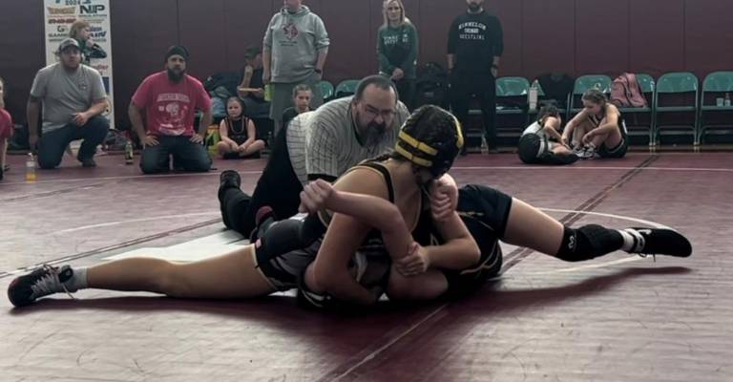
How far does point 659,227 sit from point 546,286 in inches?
56.7

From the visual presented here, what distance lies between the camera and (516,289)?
4.52 meters

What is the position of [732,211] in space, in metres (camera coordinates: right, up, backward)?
(2.32, -0.13, -6.92)

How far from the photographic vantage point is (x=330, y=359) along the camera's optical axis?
3459 millimetres

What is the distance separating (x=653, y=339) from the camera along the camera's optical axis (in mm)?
3623

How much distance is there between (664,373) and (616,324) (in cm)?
65

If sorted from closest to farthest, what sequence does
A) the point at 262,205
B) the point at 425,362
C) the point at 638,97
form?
the point at 425,362 → the point at 262,205 → the point at 638,97

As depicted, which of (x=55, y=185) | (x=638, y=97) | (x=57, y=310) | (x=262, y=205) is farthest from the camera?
(x=638, y=97)

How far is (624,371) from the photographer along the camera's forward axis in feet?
10.6

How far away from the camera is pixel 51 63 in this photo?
51.5ft

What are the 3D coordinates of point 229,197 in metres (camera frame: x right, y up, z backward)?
(-0.81, -0.04, -6.45)

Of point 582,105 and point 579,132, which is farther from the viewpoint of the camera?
point 582,105

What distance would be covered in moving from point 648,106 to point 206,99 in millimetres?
5655

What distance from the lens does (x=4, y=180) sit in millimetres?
10977

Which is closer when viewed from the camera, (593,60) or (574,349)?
(574,349)

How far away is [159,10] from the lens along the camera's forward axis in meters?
16.2

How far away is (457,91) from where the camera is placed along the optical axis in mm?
12883

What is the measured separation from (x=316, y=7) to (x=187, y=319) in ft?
38.6

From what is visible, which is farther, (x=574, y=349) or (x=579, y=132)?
(x=579, y=132)

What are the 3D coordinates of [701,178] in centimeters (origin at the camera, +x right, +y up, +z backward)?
(285, 11, -927)

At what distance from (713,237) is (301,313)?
2.68 m

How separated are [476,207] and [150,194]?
5038 mm

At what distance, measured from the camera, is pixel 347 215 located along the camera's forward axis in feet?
12.2
